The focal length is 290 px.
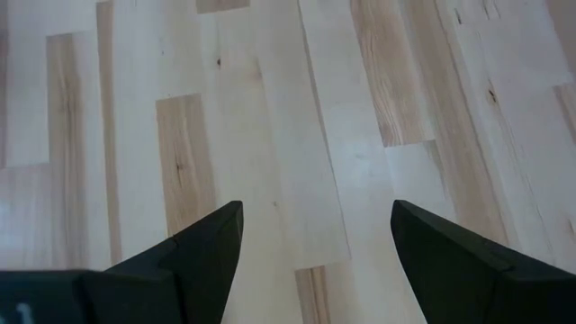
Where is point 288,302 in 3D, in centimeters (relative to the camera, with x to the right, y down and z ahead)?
(-0.3, 10.2, 21.5)

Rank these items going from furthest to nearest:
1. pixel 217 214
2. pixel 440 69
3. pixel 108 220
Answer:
pixel 440 69 > pixel 108 220 > pixel 217 214

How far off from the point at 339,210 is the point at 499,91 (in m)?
0.171

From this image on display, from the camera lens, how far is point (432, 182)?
0.761 feet

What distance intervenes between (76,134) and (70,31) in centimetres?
9.5

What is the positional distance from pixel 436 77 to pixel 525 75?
0.077 metres

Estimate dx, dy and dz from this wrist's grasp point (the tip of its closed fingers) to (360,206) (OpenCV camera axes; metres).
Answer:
(0.042, 0.014, 0.119)

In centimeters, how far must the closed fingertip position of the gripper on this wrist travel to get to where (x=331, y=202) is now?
12.2

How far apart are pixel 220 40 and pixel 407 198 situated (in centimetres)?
20.5

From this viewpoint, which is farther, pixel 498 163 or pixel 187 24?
pixel 187 24

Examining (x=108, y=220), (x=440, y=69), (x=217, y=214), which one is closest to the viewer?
(x=217, y=214)

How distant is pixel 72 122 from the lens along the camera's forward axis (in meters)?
0.238

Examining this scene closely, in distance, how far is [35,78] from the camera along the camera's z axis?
0.245 metres

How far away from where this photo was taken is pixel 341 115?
0.242 metres

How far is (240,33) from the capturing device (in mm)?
255

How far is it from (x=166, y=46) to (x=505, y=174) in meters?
0.301

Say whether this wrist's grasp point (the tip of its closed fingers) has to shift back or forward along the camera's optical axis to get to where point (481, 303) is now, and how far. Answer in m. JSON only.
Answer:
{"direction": "back", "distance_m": 0.047}

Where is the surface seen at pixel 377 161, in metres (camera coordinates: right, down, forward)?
(0.068, -0.002, 0.235)

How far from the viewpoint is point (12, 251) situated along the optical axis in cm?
22.0

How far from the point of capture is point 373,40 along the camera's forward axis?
25.5 centimetres

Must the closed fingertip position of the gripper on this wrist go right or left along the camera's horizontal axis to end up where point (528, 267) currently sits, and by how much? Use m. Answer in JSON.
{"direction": "right", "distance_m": 0.038}

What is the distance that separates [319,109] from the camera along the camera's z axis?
0.243 meters

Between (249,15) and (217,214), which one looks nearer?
(217,214)

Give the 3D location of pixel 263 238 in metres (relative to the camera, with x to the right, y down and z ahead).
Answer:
(-0.022, 0.057, 0.223)

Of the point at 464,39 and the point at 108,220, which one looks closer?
the point at 108,220

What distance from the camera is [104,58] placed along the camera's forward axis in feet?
0.817

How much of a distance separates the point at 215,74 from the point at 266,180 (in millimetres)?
101
